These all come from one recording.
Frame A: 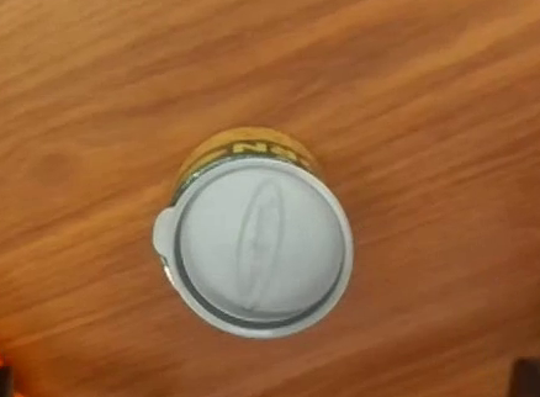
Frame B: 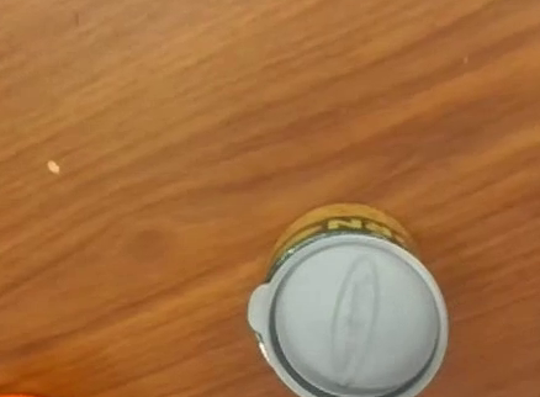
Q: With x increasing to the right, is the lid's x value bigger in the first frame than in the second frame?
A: No
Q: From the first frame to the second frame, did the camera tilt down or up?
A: Up
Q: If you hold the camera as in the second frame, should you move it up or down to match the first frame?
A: Down
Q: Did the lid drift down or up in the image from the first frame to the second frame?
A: Down
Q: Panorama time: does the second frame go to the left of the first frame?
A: Yes
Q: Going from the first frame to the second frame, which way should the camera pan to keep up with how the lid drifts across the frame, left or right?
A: Right
